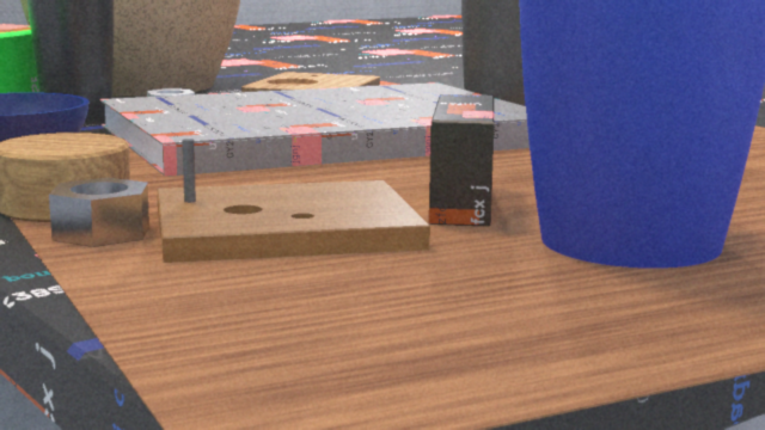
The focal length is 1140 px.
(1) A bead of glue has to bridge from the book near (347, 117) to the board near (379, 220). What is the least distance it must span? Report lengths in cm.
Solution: ~6.4cm
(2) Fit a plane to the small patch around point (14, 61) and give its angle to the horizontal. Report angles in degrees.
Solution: ~90°
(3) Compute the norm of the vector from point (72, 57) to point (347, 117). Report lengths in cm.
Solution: ~17.7cm
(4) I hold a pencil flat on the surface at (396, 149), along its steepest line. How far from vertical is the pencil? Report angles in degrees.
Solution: ~0°
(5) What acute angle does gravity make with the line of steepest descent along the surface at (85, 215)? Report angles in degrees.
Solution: ~0°
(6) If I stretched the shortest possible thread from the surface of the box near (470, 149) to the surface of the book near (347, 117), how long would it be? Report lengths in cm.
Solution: ~6.2cm
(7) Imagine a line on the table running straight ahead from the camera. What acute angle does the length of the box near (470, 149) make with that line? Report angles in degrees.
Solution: ~5°
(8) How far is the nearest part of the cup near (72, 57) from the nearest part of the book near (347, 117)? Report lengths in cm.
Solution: ~2.8cm
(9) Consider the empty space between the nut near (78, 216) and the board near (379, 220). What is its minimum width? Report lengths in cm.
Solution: ~0.4cm
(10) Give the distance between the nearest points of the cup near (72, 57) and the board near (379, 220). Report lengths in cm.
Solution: ~23.3cm
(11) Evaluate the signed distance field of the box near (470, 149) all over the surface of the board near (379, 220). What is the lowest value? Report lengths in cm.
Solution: ~0.8cm
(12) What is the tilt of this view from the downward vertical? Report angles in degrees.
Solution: ~76°
